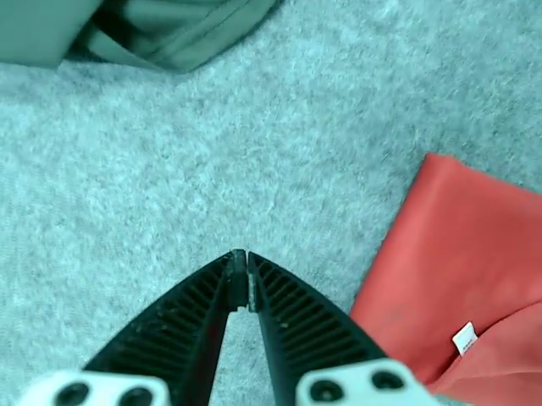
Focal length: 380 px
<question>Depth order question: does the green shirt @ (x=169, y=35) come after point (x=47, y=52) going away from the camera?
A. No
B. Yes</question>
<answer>B</answer>
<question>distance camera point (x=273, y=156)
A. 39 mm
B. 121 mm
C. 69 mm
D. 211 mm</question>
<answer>D</answer>
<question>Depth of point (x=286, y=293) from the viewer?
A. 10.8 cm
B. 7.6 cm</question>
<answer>A</answer>
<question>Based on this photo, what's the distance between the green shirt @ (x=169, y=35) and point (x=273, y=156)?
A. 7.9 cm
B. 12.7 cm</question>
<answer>A</answer>
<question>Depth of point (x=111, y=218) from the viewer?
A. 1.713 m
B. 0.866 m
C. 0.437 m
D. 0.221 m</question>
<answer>D</answer>
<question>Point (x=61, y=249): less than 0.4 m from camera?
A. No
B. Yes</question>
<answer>B</answer>
